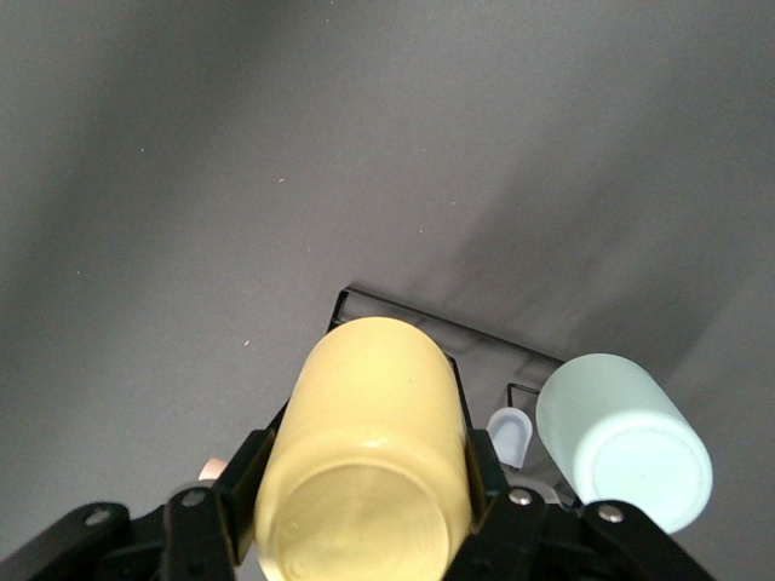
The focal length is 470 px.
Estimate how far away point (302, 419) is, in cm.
13.2
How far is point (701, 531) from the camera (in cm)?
36.1
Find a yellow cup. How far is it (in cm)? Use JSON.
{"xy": [361, 501], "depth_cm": 11.5}
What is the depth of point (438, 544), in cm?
11.7
